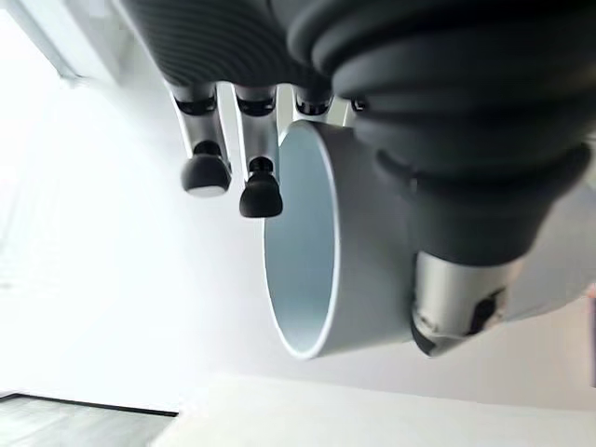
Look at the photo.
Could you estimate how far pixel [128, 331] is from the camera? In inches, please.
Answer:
That's 52.8 inches.
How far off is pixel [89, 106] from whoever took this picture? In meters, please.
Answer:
1.400 meters or so.
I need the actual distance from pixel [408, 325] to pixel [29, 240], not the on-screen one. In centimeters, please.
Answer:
Straight line: 194.8 centimeters.
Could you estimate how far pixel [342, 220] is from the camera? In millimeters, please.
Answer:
About 88 millimeters from the camera.
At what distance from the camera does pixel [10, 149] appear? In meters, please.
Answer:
Estimated at 1.374 meters.
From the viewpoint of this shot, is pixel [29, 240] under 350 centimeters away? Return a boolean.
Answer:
True
